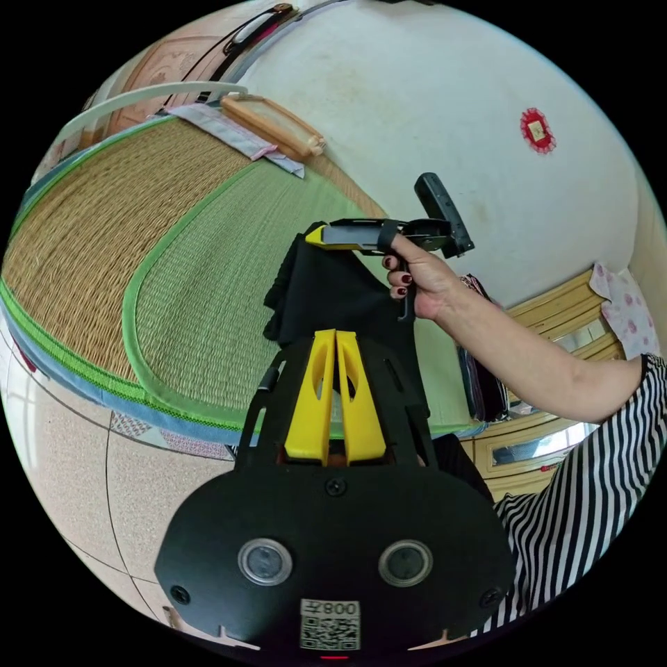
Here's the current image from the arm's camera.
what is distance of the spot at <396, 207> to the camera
89.9 cm
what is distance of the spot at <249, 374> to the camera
20.7 cm
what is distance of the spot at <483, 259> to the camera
112.0 cm
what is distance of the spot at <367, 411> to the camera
7.5 cm
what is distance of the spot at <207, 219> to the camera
21.7 cm
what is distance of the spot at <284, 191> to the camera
37.3 cm
